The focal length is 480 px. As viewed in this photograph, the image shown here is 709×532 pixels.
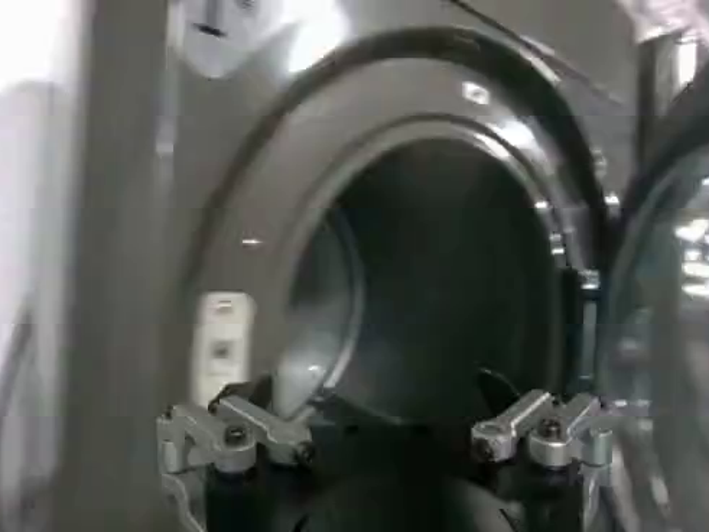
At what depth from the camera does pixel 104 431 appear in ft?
0.958

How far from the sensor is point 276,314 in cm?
35.8

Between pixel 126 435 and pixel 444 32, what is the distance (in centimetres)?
40.1

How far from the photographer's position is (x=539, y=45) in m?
0.512

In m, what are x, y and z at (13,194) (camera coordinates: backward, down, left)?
(-0.876, -0.132, 0.631)

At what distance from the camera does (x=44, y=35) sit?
908 mm

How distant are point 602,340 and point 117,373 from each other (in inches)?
21.30

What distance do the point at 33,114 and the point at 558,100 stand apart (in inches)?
36.14

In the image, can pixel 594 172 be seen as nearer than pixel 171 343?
No

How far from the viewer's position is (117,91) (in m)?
0.286

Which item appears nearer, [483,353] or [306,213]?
[306,213]

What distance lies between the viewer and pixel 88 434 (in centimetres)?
29.0

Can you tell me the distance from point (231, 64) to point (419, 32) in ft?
0.575

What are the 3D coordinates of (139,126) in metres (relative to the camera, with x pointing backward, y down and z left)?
(-0.286, -0.084, 0.130)

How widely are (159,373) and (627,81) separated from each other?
684 millimetres

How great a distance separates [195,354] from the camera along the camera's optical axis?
1.046 feet

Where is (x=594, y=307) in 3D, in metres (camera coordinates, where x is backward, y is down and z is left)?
(-0.586, 0.051, -0.297)

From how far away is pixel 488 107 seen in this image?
0.485 metres

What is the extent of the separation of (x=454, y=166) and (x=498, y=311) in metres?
0.200

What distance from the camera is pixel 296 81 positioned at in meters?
0.339
